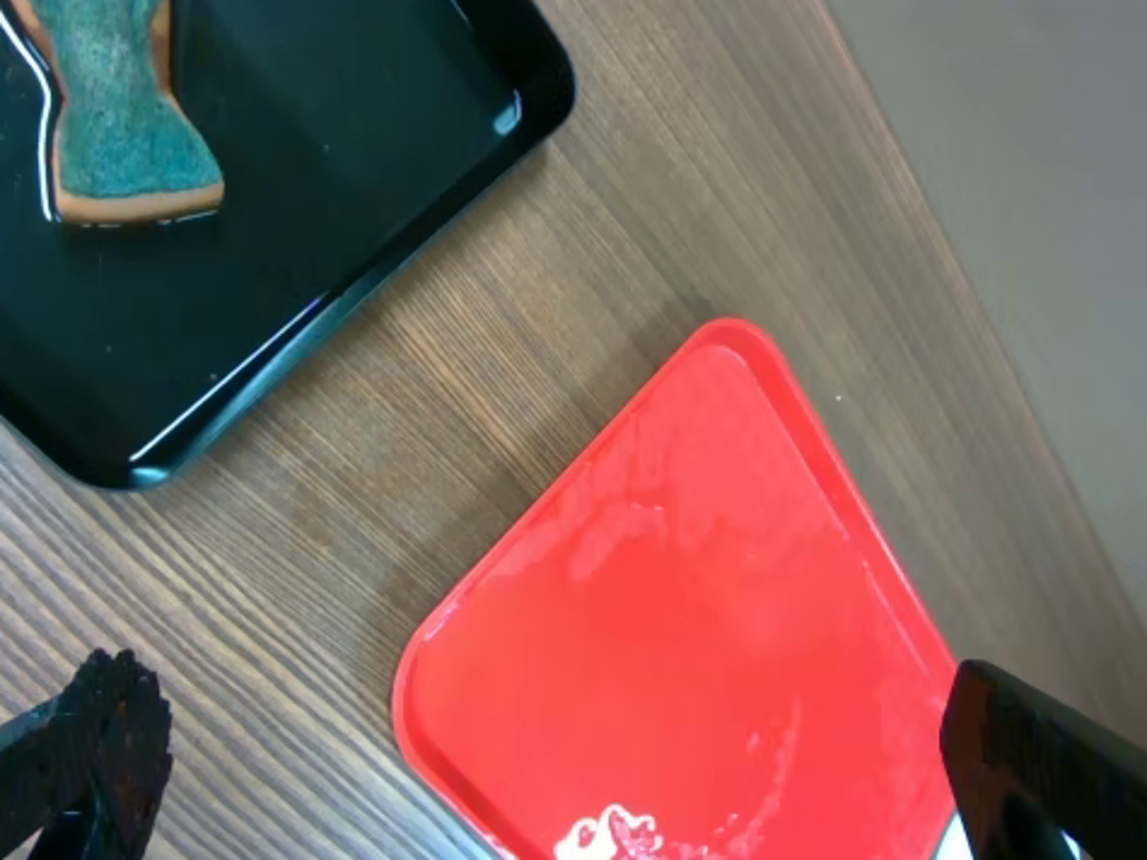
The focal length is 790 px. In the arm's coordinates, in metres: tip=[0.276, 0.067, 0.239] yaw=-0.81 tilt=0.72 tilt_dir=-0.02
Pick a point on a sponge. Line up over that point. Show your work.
Sponge: at (136, 170)
Spot straight below the gripper: (215, 525)
Gap right in the picture ≈ -0.034 m
Gap up in the picture ≈ 0.126 m
Picture right, in the arm's axes = (cos(yaw), sin(yaw)) = (cos(-0.81), sin(-0.81)) = (0.689, -0.724)
Picture up, in the arm's axes = (-sin(yaw), cos(yaw)) = (0.724, 0.689)
Move = gap right * picture right + gap up * picture up = -0.034 * (0.689, -0.724) + 0.126 * (0.724, 0.689) = (0.068, 0.111) m
Goal = tip + move = (0.276, 0.067) + (0.068, 0.111) = (0.344, 0.178) m
Distance to move = sqrt(0.068^2 + 0.111^2) = 0.130 m
Lined up before moving (within 0.02 m)? 0.130 >= 0.02, so no
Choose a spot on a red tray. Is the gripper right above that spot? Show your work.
Red tray: at (679, 667)
Spot straight below the gripper: (215, 525)
Gap right in the picture ≈ 0.242 m
Gap up in the picture ≈ -0.088 m
Picture right, in the arm's axes = (cos(yaw), sin(yaw)) = (cos(-0.81), sin(-0.81)) = (0.689, -0.724)
Picture up, in the arm's axes = (-sin(yaw), cos(yaw)) = (0.724, 0.689)
Move = gap right * picture right + gap up * picture up = 0.242 * (0.689, -0.724) + (-0.088) * (0.724, 0.689) = (0.103, -0.236) m
Goal = tip + move = (0.276, 0.067) + (0.103, -0.236) = (0.379, -0.169) m
Distance to move = sqrt(0.103^2 + (-0.236)^2) = 0.257 m
Lined up (within 0.02 m)? 0.257 >= 0.02, so no
